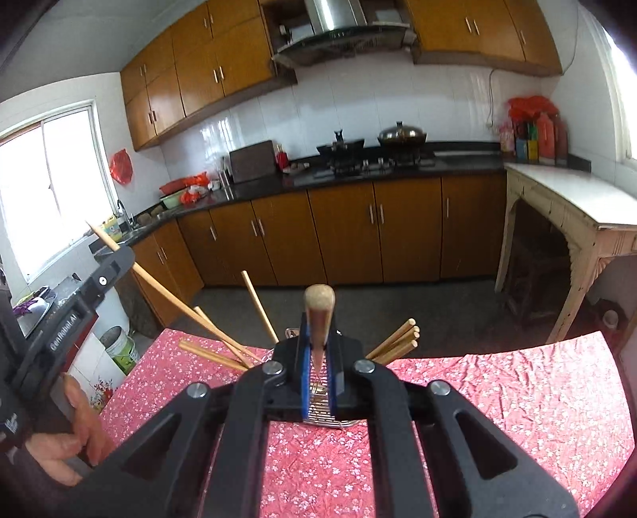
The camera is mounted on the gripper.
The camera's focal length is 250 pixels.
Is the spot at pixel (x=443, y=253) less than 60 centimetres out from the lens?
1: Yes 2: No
2: No
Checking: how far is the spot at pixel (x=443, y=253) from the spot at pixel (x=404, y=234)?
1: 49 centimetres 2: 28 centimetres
2: 28 centimetres
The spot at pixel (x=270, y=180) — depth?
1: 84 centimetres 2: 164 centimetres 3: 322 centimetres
2: 164 centimetres
